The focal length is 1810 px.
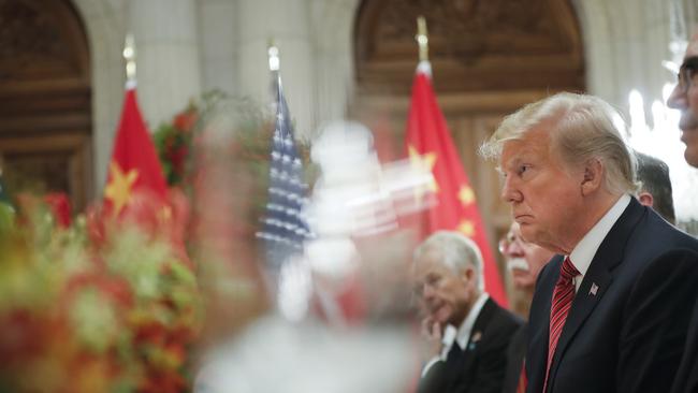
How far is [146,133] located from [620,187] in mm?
6641

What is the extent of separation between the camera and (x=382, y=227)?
3.67m

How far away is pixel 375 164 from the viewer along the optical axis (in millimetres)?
4608

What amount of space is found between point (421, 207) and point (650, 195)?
16.5ft

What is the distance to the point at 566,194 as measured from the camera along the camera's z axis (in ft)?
12.2

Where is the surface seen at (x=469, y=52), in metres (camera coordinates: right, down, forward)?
(0.83, -0.99, 12.42)

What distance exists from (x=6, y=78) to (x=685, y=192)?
576cm

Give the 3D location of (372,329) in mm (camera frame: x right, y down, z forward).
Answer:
(34, 193, 2635)

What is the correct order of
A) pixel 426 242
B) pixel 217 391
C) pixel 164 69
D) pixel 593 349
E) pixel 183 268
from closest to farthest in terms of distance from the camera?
1. pixel 217 391
2. pixel 183 268
3. pixel 593 349
4. pixel 426 242
5. pixel 164 69

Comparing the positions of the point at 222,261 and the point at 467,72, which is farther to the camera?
the point at 467,72

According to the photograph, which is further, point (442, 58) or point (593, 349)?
point (442, 58)

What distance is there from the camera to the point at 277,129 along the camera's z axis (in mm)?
2617

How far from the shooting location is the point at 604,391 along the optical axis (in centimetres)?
344

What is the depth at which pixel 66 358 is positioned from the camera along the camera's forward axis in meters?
1.14

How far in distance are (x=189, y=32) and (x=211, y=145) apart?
9.23 metres

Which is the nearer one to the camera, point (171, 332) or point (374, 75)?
point (171, 332)

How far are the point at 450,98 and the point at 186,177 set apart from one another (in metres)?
9.68

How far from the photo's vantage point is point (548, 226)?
12.2 feet

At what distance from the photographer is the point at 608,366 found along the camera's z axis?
346cm

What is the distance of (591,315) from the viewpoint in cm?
356

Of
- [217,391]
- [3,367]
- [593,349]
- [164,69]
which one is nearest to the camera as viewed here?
[3,367]

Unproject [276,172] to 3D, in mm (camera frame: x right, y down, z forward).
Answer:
(-97, -32, 2435)

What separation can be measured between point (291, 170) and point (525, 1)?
33.7 feet
